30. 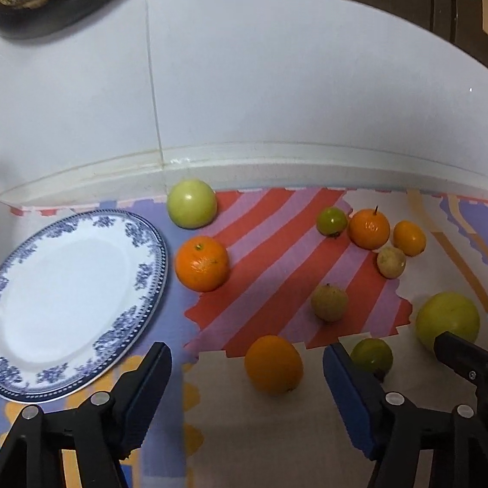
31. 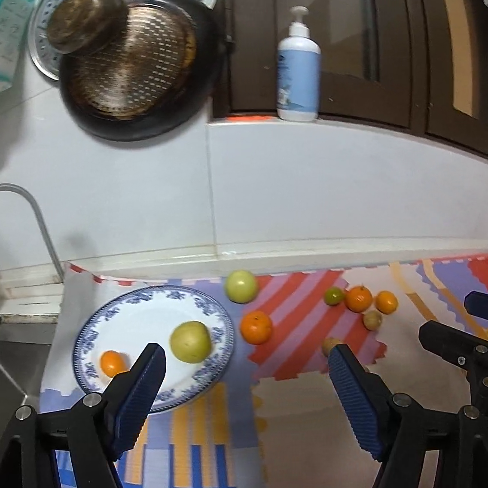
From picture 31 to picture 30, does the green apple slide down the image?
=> no
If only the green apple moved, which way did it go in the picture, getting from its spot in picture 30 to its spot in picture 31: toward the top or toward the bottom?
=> toward the bottom
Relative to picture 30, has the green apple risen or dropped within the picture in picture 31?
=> dropped
